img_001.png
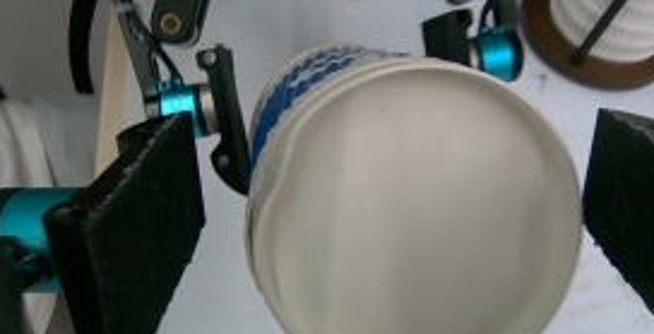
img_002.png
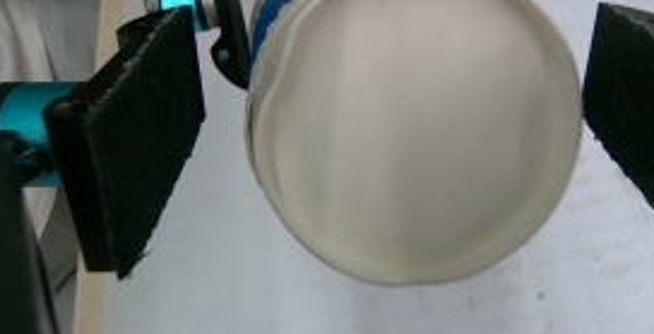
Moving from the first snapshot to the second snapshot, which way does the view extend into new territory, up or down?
down
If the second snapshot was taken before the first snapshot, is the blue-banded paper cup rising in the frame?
no
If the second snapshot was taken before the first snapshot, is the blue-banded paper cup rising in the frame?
no
